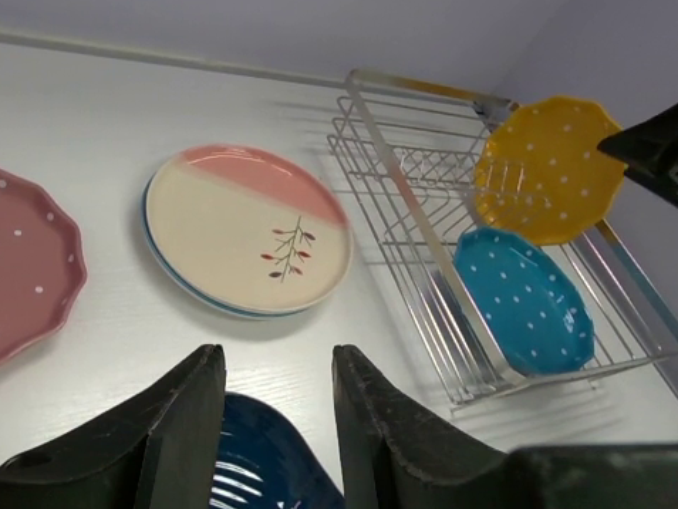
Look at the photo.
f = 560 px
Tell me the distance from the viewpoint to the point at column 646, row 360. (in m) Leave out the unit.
0.619
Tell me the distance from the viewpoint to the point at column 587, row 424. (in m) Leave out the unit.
0.630
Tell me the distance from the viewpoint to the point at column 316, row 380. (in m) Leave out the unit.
0.491
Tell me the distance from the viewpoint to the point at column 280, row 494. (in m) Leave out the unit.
0.384
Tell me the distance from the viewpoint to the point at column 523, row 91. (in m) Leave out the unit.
0.996
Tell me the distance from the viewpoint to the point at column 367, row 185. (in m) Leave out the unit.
0.710
